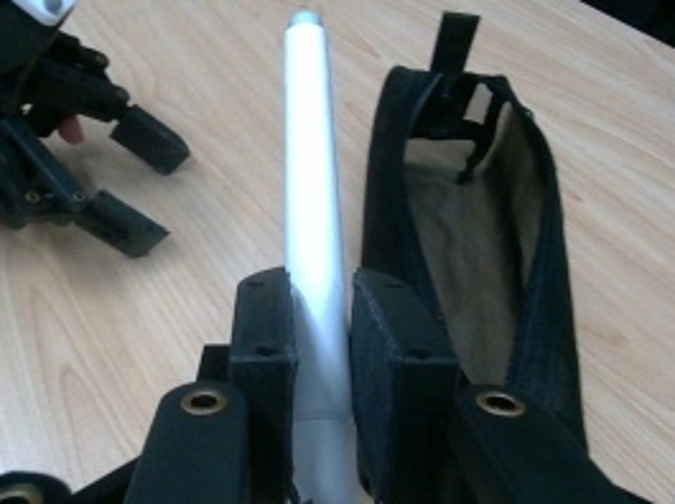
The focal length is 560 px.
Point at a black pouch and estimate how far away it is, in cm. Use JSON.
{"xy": [462, 311], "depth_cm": 26.1}
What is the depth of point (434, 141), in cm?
30.7
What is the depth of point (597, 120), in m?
0.354
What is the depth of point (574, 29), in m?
0.424
